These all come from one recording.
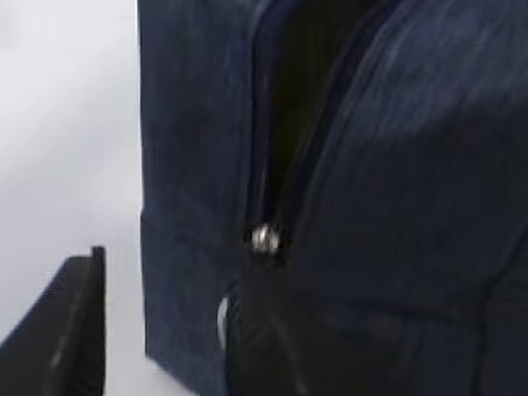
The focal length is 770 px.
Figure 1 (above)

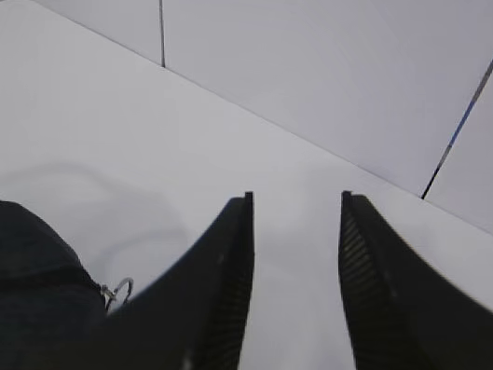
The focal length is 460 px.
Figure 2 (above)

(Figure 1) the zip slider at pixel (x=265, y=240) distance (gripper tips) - 77 mm.
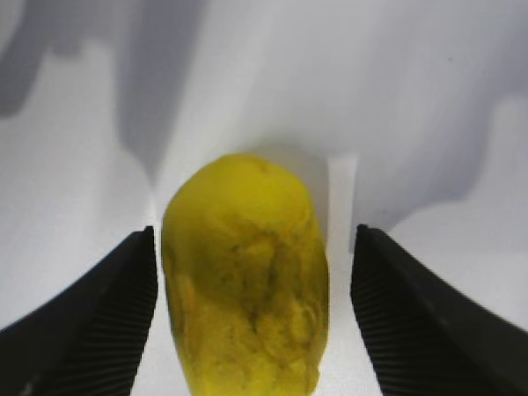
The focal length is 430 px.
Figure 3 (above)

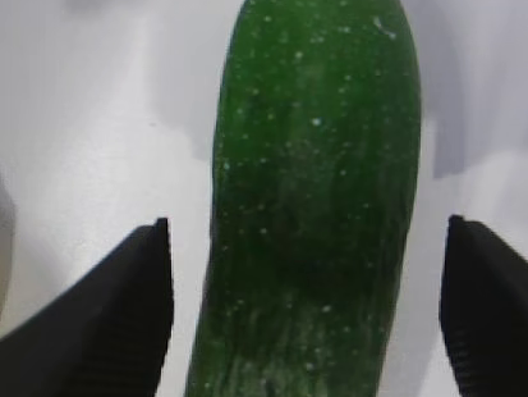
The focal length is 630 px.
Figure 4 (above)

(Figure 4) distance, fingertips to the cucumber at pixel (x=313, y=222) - 10 mm.
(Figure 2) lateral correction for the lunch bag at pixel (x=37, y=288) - Left.
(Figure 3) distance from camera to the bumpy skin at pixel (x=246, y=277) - 106 mm.
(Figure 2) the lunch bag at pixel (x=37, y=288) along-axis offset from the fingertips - 76 mm.
